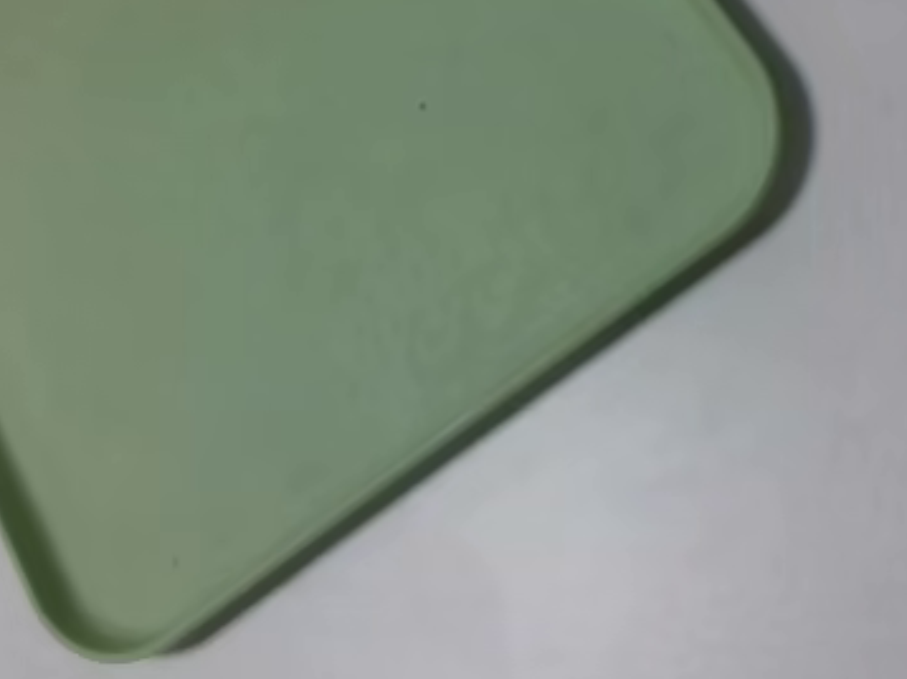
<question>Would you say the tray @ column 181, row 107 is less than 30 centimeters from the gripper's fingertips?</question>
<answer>No</answer>
